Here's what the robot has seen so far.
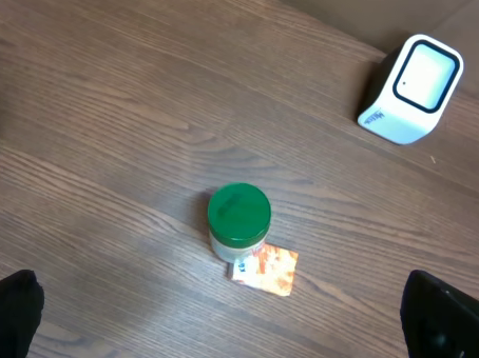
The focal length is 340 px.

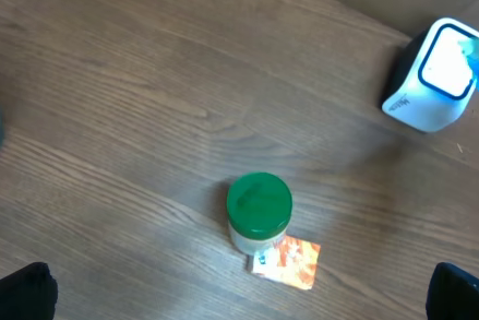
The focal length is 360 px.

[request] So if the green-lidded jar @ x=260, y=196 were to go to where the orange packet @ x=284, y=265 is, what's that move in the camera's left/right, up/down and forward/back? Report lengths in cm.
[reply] Right by 3.2 cm, down by 8.3 cm and forward by 4.9 cm
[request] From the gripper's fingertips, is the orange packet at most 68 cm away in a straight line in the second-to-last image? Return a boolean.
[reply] True
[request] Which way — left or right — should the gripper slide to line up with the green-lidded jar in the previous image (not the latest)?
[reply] Right
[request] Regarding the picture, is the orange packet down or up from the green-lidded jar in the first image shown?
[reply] Down
